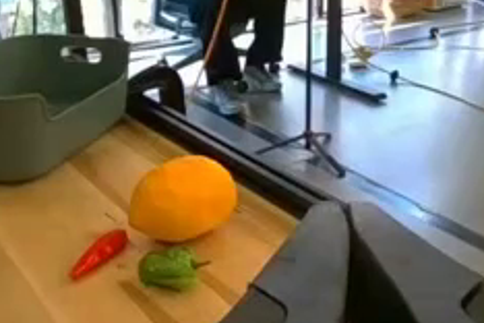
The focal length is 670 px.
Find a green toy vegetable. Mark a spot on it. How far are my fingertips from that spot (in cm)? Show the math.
Where the fingertips would meet: at (355, 231), depth ~ 10.9 cm
Green toy vegetable: at (166, 270), depth ~ 40.7 cm
Ahead = object depth - fingertip depth = 40.7 - 10.9 = 29.8 cm
Right of the fingertips ~ -8.6 cm
Down from the fingertips ~ 7.5 cm
Distance = sqrt(ahead**2 + right**2 + down**2) = sqrt(29.8**2 + (-8.6)**2 + 7.5**2) = 31.9 cm
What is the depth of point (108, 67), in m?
0.70
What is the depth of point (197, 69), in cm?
356.0
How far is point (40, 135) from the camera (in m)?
0.54
